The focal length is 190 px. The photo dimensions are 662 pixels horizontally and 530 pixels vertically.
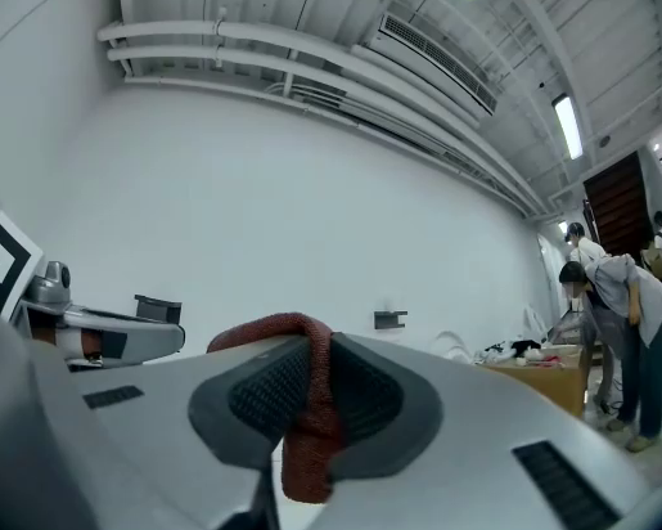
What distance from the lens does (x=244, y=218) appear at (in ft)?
3.05

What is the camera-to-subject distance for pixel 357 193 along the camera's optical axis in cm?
126.2

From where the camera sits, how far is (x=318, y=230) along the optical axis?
3.545 ft

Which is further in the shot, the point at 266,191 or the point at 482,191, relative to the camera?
the point at 482,191

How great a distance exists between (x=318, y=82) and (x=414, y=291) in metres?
1.67

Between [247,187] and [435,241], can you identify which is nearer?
[247,187]

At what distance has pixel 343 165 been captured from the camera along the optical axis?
127.9cm

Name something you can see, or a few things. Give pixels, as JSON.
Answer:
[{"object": "dark red cloth", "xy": [306, 425]}]

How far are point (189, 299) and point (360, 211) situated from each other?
42.64 inches

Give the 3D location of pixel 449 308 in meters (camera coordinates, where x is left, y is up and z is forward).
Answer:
(-0.901, -0.347, 1.372)

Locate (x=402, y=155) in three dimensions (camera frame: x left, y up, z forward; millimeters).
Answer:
(-704, 1037, 1621)

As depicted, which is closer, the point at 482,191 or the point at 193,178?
the point at 193,178

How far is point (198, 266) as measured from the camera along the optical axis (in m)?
0.80

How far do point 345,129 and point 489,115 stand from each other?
1402 mm

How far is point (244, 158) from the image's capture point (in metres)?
0.99

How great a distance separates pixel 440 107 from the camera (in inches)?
45.05

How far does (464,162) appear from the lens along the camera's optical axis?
186.6 centimetres

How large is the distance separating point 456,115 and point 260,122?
65.92 inches
